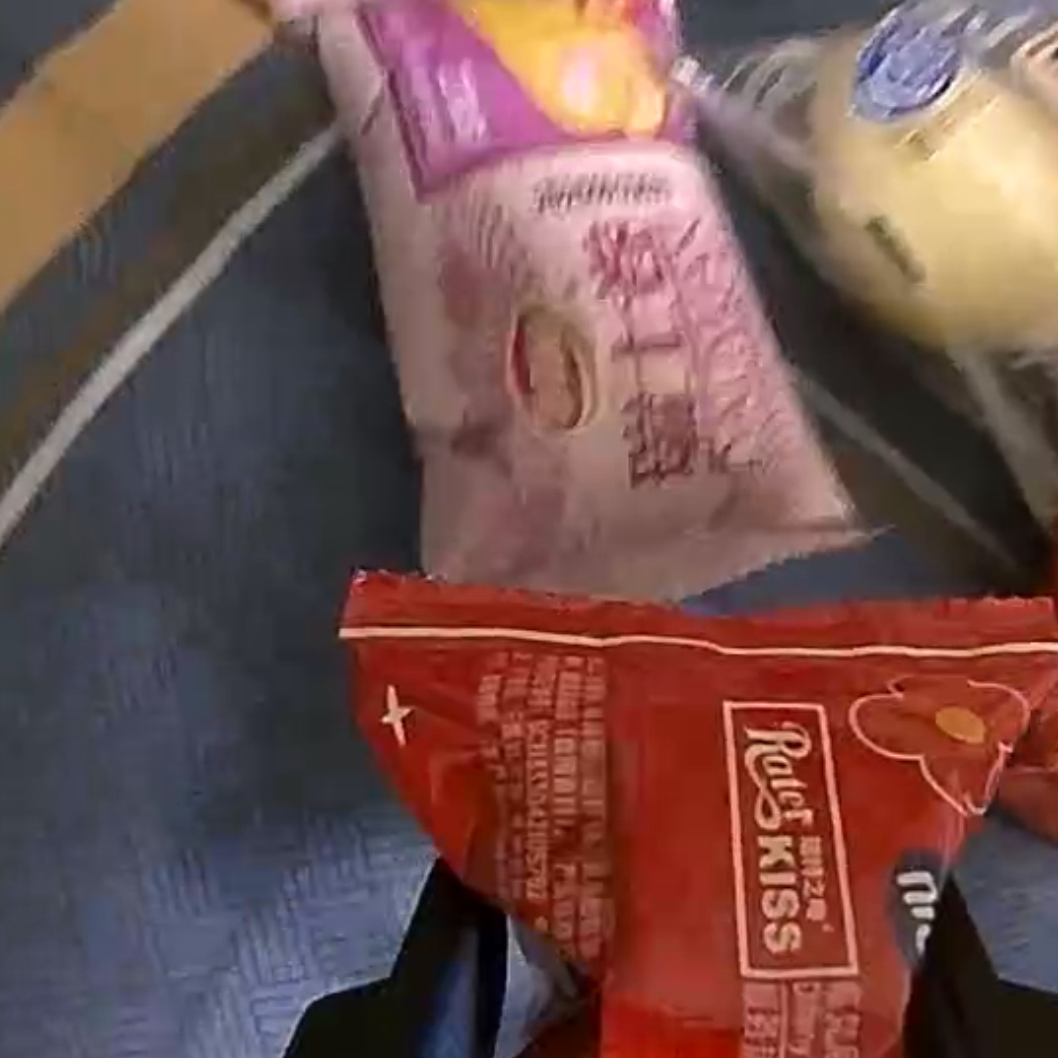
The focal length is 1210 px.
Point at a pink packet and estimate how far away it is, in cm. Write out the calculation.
Location: (601, 406)
Endpoints: (386, 324), (724, 216)
Size in the image = √((724 - 386)² + (324 - 216)²) = 355 px
Real size ≈ 4.7 cm
Depth = focal length × real size / size in the image = 1210 × 4.7 / 355 = 16.0 cm
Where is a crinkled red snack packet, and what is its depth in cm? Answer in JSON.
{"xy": [777, 789], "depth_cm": 10.5}
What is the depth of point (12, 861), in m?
0.140
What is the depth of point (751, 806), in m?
0.103
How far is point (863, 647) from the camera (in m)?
0.116
